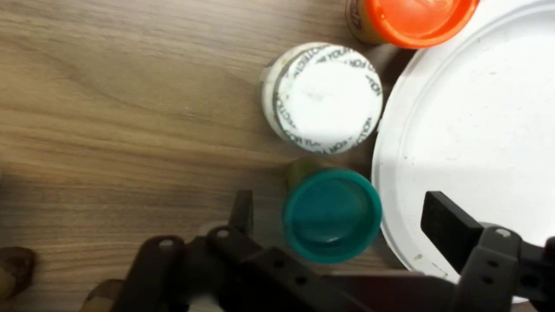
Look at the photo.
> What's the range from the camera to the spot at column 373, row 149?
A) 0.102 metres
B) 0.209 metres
B
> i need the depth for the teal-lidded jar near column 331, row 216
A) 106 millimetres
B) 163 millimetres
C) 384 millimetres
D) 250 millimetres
B
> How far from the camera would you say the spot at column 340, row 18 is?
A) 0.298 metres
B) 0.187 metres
B
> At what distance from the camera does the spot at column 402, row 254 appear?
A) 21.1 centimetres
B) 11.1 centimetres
A
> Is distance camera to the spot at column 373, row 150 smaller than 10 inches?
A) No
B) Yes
B
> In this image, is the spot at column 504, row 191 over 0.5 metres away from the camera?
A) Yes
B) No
B
